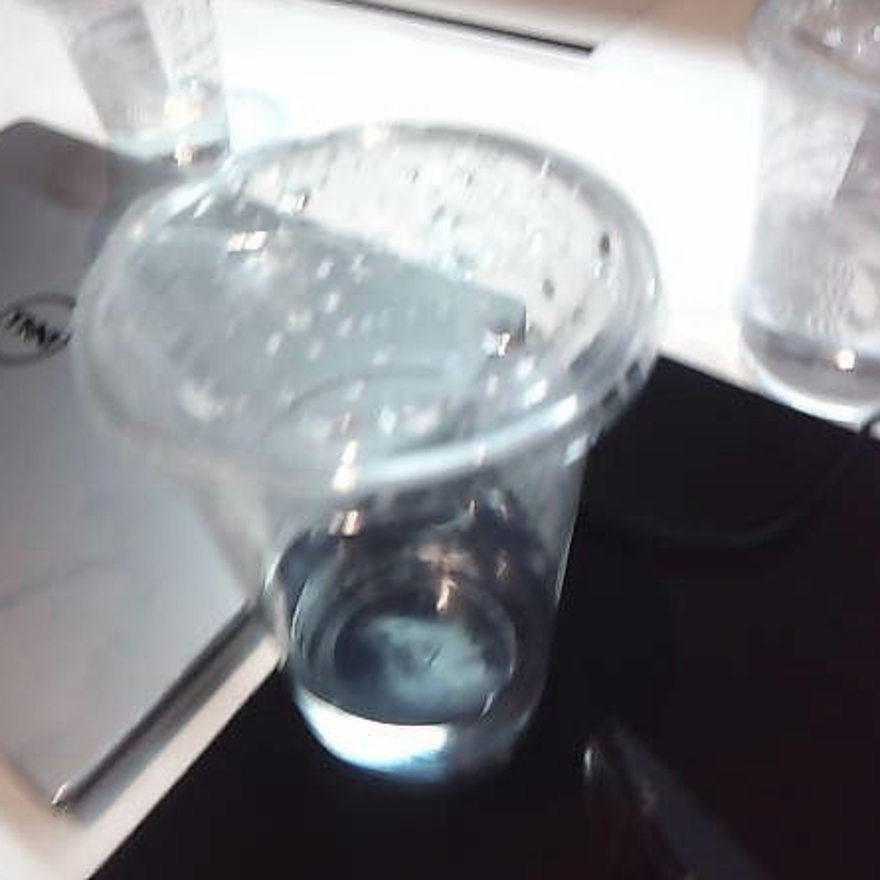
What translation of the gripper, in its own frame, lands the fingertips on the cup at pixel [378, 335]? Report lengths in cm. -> You'd move 1.2cm to the right, 1.9cm up and 6.0cm forward.
